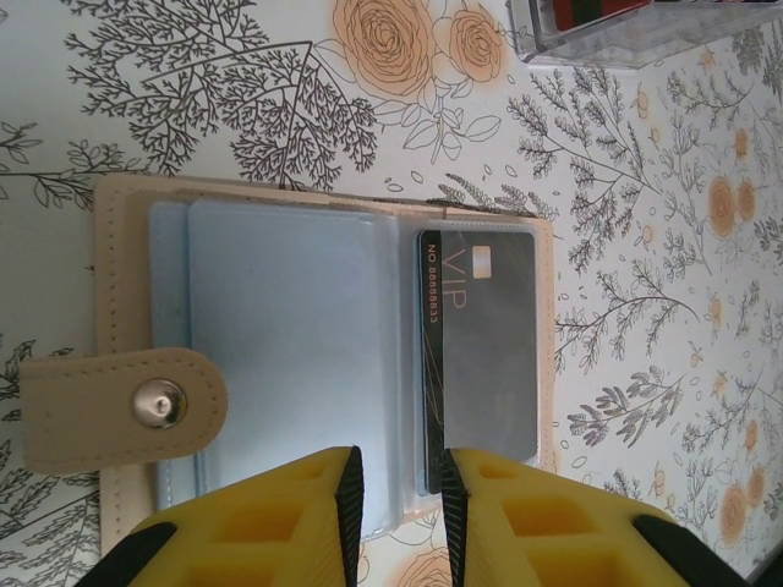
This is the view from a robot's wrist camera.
[request] Estimate depth: the card holder @ x=280, y=318. Report lengths in centimeters. Answer in JSON.
[reply] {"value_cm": 12.4}
[request] Estimate depth: the dark grey VIP card @ x=488, y=341. Report lengths in centimeters. Answer in JSON.
[reply] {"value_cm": 16.7}
[request] For this frame, decide whether the end effector is aligned with the dark grey VIP card @ x=488, y=341 to within 2 cm. Answer in JSON.
[reply] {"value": false}
[request] Gripper needs to go left or right to reach the card holder @ x=280, y=318? Answer in JSON.
[reply] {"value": "left"}
